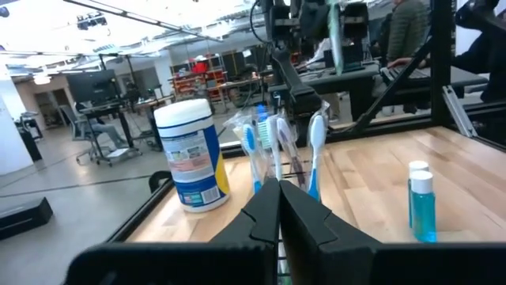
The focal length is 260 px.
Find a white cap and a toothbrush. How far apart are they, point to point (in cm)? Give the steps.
White cap: pixel (421, 177), depth ~ 30.7 cm
Toothbrush: pixel (317, 138), depth ~ 25.6 cm
Difference across the image ~ 14.5 cm
Depth difference = 30.7 - 25.6 = 5.1 cm
Straight-line distance = sqrt(difference across the image**2 + depth difference**2) = sqrt(14.5**2 + 5.1**2) = 15.4 cm
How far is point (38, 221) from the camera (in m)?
2.29
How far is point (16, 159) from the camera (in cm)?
394.0
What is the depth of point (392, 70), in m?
1.11
